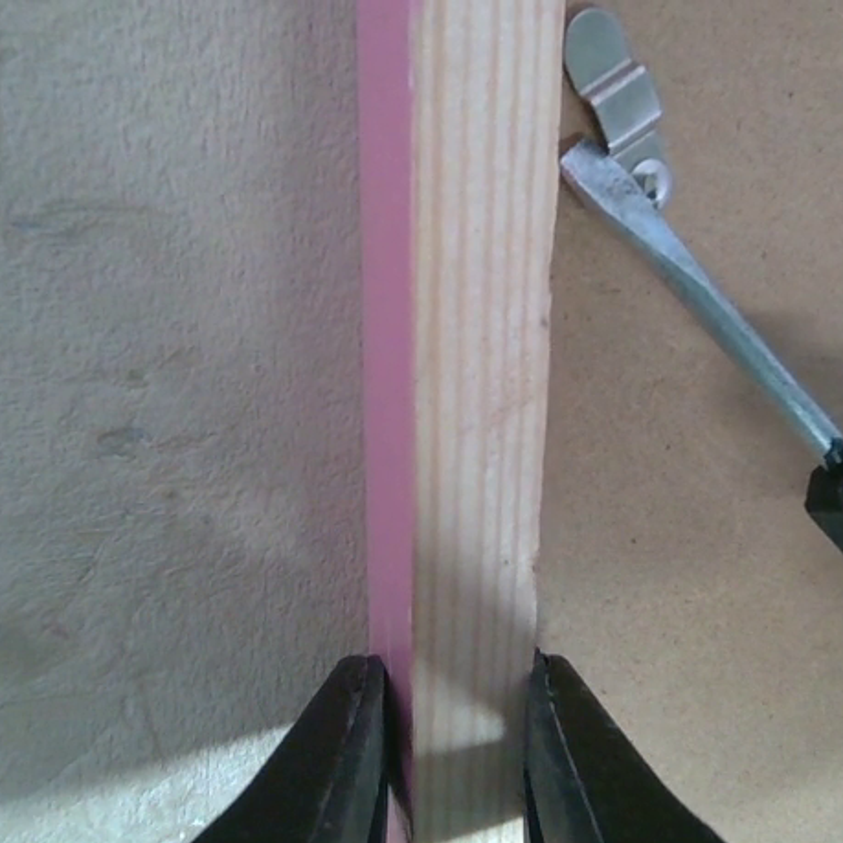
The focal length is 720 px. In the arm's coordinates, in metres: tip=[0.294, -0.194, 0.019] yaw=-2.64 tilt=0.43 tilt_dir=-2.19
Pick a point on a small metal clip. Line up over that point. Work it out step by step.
Small metal clip: at (605, 74)
Spot straight below the gripper: (432, 662)
Error right in the picture ≈ 0.022 m
Error up in the picture ≈ 0.078 m
Picture right, in the arm's axes = (cos(yaw), sin(yaw)) = (cos(-2.64), sin(-2.64)) = (-0.877, -0.481)
Picture up, in the arm's axes = (-sin(yaw), cos(yaw)) = (0.481, -0.877)
Move = error right × picture right + error up × picture up = 0.022 × (-0.877, -0.481) + 0.078 × (0.481, -0.877) = (0.018, -0.079) m
New position = tip + move = (0.294, -0.194) + (0.018, -0.079) = (0.312, -0.273) m
Length of the move = √(0.018² + (-0.079)²) = 0.081 m
Lined up before moving (within 0.02 m)? 0.081 ≥ 0.02, so no
